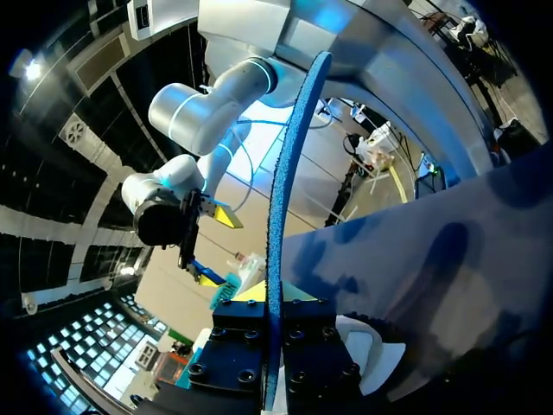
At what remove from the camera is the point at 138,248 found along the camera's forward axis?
517.5 centimetres

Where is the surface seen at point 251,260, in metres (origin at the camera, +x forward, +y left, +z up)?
(1.731, 0.234, -0.476)

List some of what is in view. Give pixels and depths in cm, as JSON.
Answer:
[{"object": "insole", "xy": [278, 217], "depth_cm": 7.5}]

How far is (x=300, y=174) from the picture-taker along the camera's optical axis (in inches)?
93.65

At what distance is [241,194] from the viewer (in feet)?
7.023

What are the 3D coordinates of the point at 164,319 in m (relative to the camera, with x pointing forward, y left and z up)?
(1.945, 1.595, -1.553)

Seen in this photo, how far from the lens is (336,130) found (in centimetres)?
254.4

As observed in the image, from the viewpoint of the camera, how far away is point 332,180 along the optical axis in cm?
247.5

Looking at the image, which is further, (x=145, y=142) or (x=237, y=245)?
(x=145, y=142)

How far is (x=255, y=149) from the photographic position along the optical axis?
1795 millimetres

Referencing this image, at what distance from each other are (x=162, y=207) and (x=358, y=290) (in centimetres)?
35.1

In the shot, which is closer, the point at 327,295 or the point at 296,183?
the point at 327,295

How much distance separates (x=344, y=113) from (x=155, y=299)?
381.5 cm

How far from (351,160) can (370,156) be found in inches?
28.70

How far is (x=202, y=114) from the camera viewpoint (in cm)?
29.5

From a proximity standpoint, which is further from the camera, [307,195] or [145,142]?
[145,142]

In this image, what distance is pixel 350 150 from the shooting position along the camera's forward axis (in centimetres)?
235.7

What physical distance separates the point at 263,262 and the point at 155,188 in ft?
4.955
